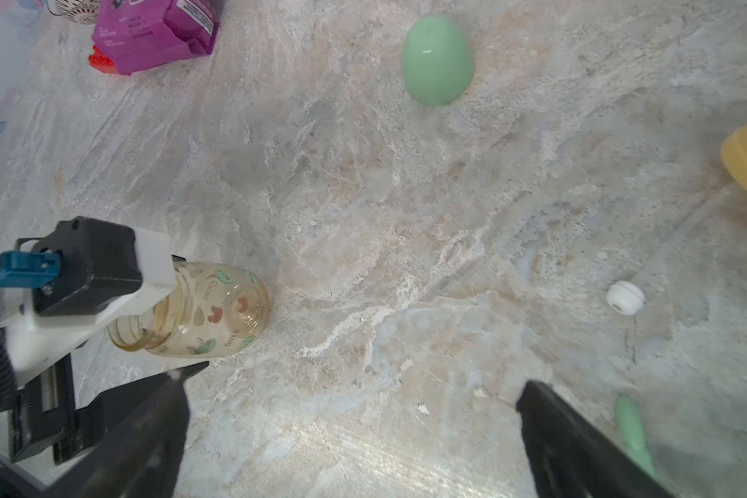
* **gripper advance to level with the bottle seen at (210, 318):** 13 cm.
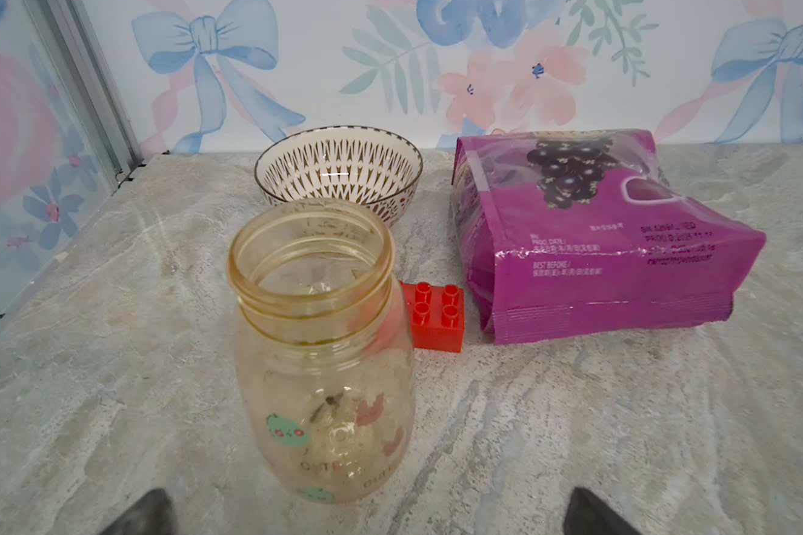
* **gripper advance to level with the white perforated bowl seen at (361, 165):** 26 cm.
